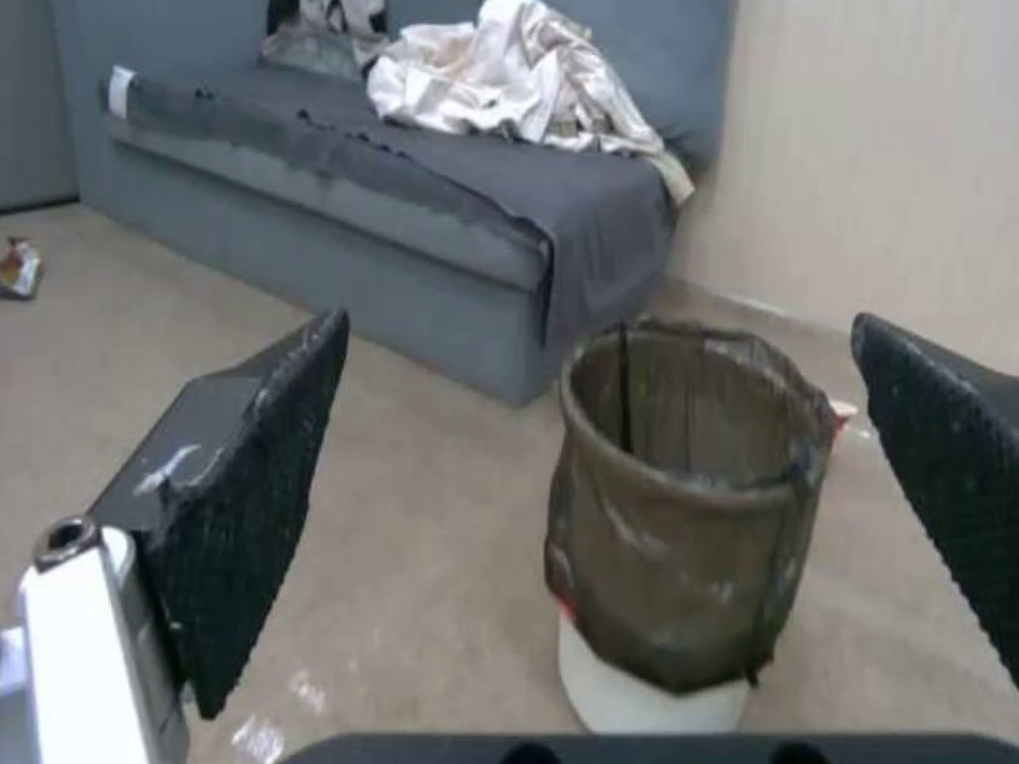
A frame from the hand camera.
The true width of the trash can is 22.7 cm.
